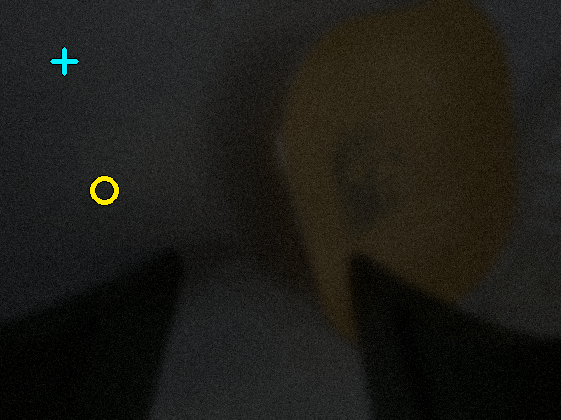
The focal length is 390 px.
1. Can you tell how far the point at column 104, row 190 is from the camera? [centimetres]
13.1 cm
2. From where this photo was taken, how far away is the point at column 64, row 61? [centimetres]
12.1 cm
